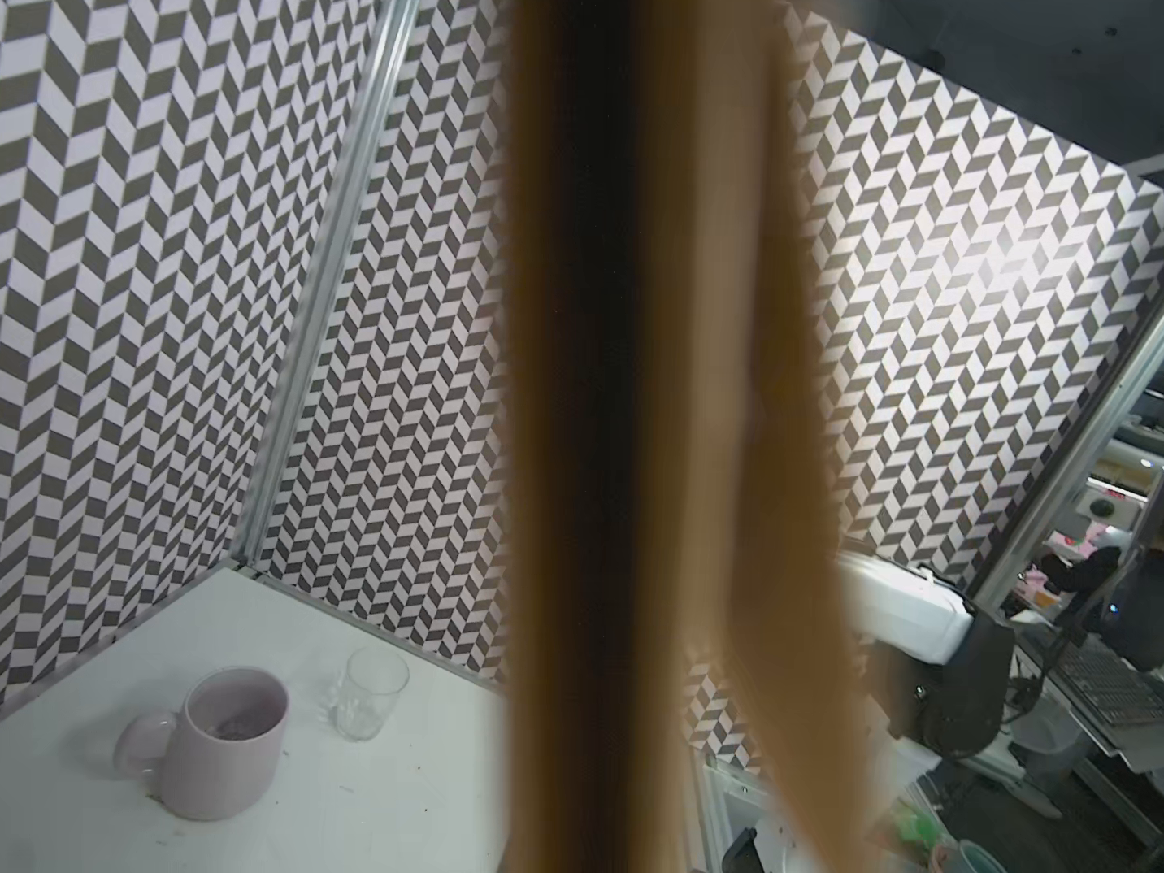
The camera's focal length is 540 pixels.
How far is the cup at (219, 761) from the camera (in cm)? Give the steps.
Physical span: about 11.0 cm
Endpoints: (184, 700), (246, 806)
Span in pixels = sqrt((246 - 184)^2 + (806 - 700)^2) = 123 px
Distance from the camera = focal length * physical span / span in pixels = 540 * 11.0 / 123 = 48.3 cm
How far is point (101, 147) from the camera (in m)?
0.406
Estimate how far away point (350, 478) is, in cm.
80.9
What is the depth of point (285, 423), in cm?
78.2
